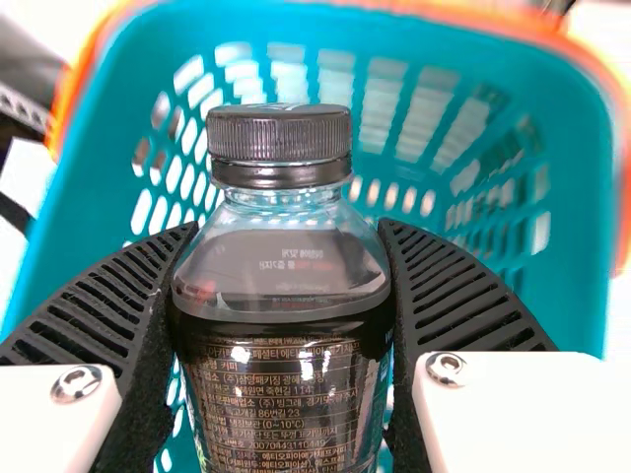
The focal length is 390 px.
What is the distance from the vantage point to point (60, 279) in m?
0.180

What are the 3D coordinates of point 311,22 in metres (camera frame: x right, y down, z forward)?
(-0.002, -0.109, 0.200)

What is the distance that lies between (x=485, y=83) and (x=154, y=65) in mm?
181

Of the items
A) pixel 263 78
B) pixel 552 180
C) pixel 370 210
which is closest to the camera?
pixel 552 180

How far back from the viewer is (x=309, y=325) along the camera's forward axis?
8.5 cm

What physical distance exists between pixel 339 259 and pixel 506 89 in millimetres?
170

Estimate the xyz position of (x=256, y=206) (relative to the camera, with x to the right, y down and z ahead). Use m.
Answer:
(-0.015, -0.006, 0.098)

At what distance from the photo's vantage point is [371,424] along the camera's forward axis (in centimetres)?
10.2

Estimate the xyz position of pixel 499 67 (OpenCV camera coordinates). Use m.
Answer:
(0.095, -0.085, 0.198)

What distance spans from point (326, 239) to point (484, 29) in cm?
15.6

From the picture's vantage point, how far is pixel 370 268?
0.097 metres

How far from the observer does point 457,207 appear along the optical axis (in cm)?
28.5

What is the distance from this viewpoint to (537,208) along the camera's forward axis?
20.6 cm

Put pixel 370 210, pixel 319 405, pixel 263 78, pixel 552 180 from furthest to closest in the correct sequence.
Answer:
pixel 370 210, pixel 263 78, pixel 552 180, pixel 319 405

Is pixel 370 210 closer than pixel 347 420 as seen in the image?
No

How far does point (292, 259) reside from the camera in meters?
0.092

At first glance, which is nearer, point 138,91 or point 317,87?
point 138,91

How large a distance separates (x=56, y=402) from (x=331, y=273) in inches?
2.27

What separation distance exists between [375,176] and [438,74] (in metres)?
0.107

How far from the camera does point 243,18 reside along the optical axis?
0.663 ft

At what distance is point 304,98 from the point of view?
0.844ft

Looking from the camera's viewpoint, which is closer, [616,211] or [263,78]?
[616,211]
